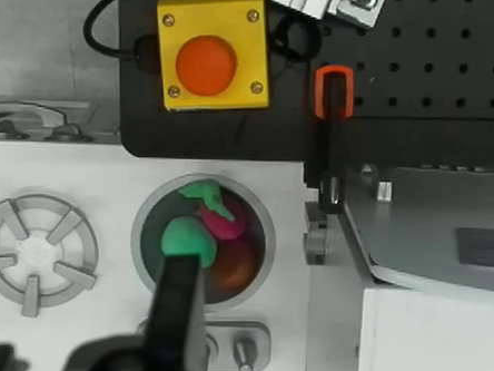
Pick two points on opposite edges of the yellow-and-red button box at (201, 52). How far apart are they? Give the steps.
True size ≈ 7.3 cm
Edge pixels: (160, 55), (267, 49)
Size in the image = √((267 - 160)² + (55 - 49)²) = 107 px
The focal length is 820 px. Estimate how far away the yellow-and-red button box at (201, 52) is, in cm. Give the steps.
Depth = focal length · true size / size in the image = 820 · 7.3 / 107 = 55.9 cm
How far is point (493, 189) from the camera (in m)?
0.761
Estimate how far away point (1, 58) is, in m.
1.348
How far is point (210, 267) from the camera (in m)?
0.953
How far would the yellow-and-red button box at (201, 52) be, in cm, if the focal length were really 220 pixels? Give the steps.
Depth = focal length · true size / size in the image = 220 · 7.3 / 107 = 15.0 cm
